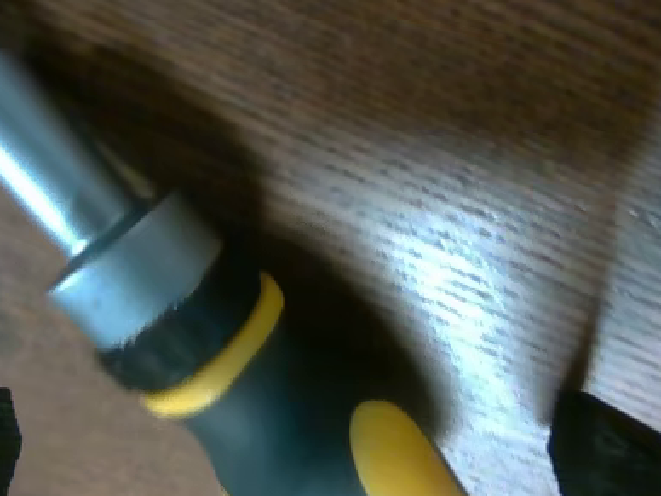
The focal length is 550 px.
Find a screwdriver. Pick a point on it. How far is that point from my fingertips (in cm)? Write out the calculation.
Where the fingertips would meet: pixel (281, 419), depth ≈ 9.5 cm
Screwdriver: pixel (324, 457), depth ≈ 7.3 cm
Forward = object depth − fingertip depth = 7.3 − 9.5 = -2.2 cm
Right of the fingertips ≈ 0.6 cm
Down from the fingertips ≈ -0.3 cm
Total distance = √(forward² + right² + down²) = √((-2.2)² + 0.6² + (-0.3)²) = 2.3 cm
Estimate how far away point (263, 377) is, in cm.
7.1
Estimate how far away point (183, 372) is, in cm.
6.8
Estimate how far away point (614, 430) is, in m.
0.078
